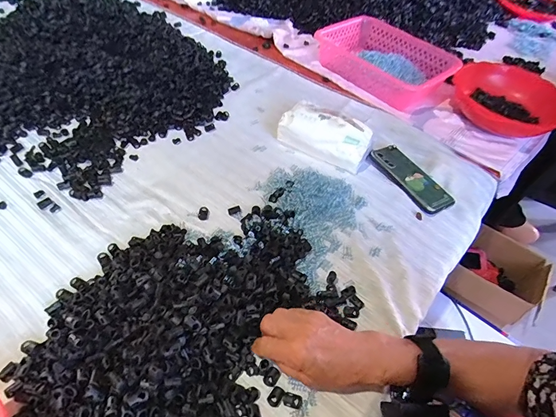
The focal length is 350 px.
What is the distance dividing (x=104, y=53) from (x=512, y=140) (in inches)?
33.94

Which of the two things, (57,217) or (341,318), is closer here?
(341,318)

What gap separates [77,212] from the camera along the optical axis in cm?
53.1

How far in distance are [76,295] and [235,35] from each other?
77.1 cm

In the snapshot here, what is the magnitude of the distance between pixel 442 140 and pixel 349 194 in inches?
10.95

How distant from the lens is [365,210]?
1.922 ft

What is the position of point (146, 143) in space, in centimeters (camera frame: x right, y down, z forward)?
(-23.9, -11.9, 64.5)

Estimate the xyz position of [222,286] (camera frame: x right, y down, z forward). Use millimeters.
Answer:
(-67, 94, 423)

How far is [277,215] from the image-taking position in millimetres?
541

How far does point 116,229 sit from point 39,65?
0.390 meters

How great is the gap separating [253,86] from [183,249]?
0.447 m

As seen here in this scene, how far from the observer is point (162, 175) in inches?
23.44

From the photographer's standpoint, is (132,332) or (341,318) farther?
(341,318)

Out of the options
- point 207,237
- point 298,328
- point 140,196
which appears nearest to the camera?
point 298,328

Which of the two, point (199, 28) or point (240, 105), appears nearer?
point (240, 105)

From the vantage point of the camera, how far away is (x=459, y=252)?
56.2 centimetres

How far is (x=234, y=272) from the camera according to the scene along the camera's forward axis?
1.452 feet

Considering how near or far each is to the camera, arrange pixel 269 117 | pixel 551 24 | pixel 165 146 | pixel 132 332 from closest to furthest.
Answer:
1. pixel 132 332
2. pixel 165 146
3. pixel 269 117
4. pixel 551 24

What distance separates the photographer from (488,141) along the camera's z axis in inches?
29.91

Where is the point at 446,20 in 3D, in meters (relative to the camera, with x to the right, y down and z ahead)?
(0.491, -0.546, 1.035)

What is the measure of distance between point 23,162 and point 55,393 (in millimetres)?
403

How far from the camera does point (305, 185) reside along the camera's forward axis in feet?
1.954

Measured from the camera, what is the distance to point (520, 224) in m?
1.062
